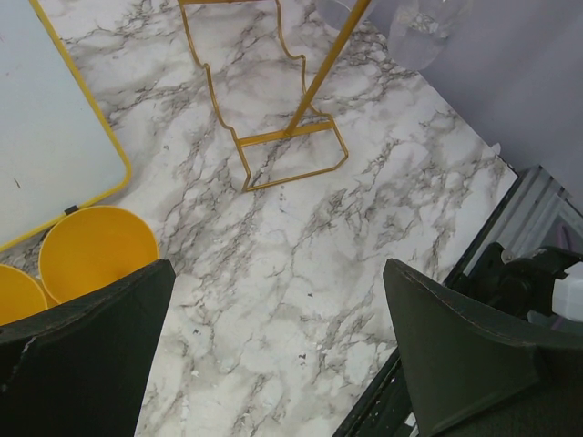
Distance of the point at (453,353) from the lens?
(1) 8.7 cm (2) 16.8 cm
(1) 8.7 cm
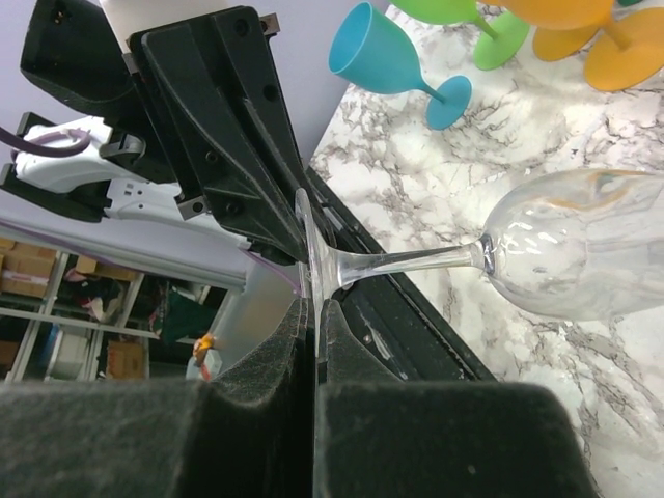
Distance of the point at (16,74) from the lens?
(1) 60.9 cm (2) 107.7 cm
(1) 60.9 cm
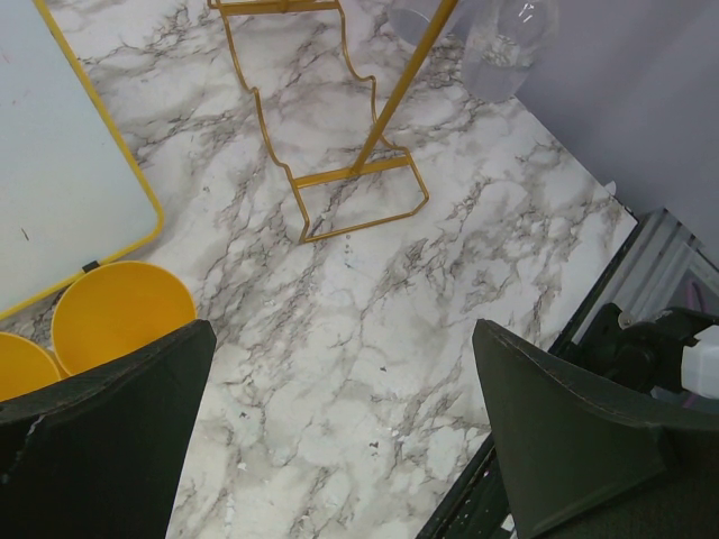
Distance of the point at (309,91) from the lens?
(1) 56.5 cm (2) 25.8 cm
(1) 56.5 cm
